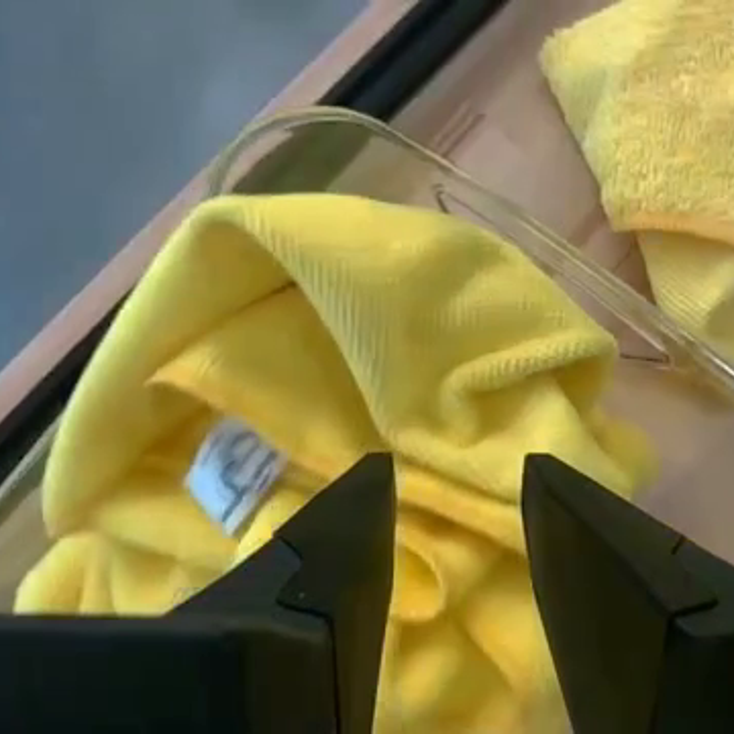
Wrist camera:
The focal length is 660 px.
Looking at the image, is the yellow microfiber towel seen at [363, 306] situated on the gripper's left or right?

left

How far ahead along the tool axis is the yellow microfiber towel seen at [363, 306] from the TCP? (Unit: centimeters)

5.8

